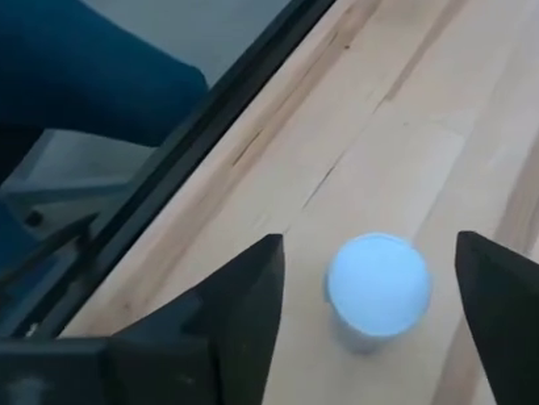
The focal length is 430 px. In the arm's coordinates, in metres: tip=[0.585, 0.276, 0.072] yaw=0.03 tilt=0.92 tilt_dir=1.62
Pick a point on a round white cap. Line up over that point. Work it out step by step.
Round white cap: at (379, 284)
Going straight down, the gripper lands at: (360, 248)
Gap right in the picture ~ 0.004 m
Gap up in the picture ~ -0.009 m
Picture right, in the arm's axes = (cos(yaw), sin(yaw)) = (cos(0.03), sin(0.03)) = (1.000, 0.030)
Picture up, in the arm's axes = (-sin(yaw), cos(yaw)) = (-0.030, 1.000)
Move = gap right * picture right + gap up * picture up = 0.004 * (1.000, 0.030) + (-0.009) * (-0.030, 1.000) = (0.004, -0.009) m
New position = tip + move = (0.585, 0.276) + (0.004, -0.009) = (0.589, 0.267) m
Length of the move = sqrt(0.004**2 + (-0.009)**2) = 0.010 m
Lined up already (within 0.02 m)? 0.010 < 0.02, so yes
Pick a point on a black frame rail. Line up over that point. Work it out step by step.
Black frame rail: at (199, 134)
Going straight down, the gripper lands at: (360, 248)
Gap right in the picture ~ -0.069 m
Gap up in the picture ~ 0.079 m
Picture right, in the arm's axes = (cos(yaw), sin(yaw)) = (cos(0.03), sin(0.03)) = (1.000, 0.030)
Picture up, in the arm's axes = (-sin(yaw), cos(yaw)) = (-0.030, 1.000)
Move = gap right * picture right + gap up * picture up = -0.069 * (1.000, 0.030) + 0.079 * (-0.030, 1.000) = (-0.071, 0.077) m
New position = tip + move = (0.585, 0.276) + (-0.071, 0.077) = (0.514, 0.353) m
Length of the move = sqrt((-0.071)**2 + 0.077**2) = 0.105 m
Lined up already (within 0.02 m)? 0.105 >= 0.02, so no
